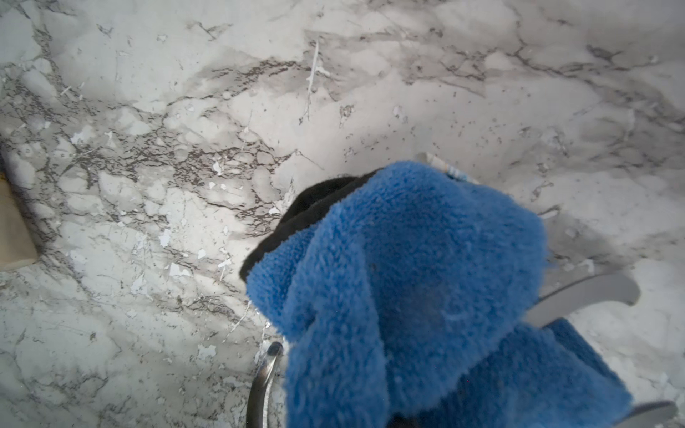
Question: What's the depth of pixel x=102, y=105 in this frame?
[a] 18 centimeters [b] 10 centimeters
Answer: a

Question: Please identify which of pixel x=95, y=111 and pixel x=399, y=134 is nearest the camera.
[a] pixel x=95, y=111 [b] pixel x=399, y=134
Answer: b

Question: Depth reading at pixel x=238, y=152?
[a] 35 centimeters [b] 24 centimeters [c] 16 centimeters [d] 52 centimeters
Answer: c

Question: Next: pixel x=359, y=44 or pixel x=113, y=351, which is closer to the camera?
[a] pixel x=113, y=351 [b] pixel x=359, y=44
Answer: b

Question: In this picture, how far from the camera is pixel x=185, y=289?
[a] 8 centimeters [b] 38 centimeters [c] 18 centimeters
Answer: c

